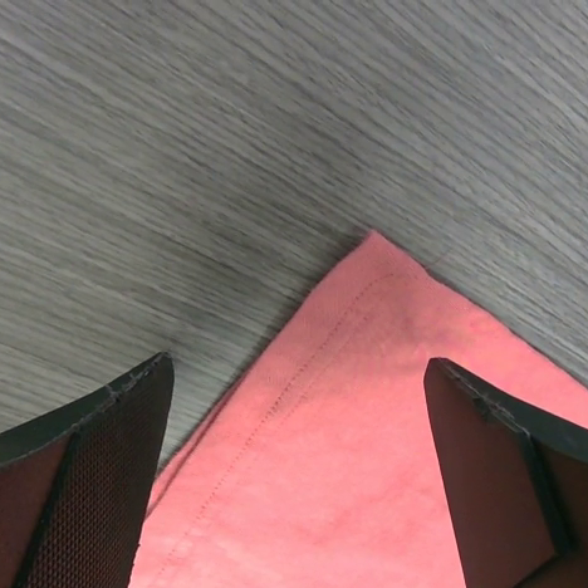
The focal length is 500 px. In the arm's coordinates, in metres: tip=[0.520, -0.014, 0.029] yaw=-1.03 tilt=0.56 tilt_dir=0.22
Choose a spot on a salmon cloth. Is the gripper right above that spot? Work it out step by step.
Salmon cloth: at (303, 496)
Where the gripper would land: (296, 348)
Offset right in the picture ≈ 0.002 m
Offset up in the picture ≈ -0.062 m
Picture right, in the arm's axes = (cos(yaw), sin(yaw)) = (cos(-1.03), sin(-1.03)) = (0.515, -0.857)
Picture up, in the arm's axes = (-sin(yaw), cos(yaw)) = (0.857, 0.515)
Move = offset right × picture right + offset up × picture up = 0.002 × (0.515, -0.857) + (-0.062) × (0.857, 0.515) = (-0.052, -0.034) m
Goal = tip + move = (0.520, -0.014) + (-0.052, -0.034) = (0.468, -0.048) m
Length of the move = √((-0.052)² + (-0.034)²) = 0.062 m
Lined up (within 0.02 m)? 0.062 ≥ 0.02, so no
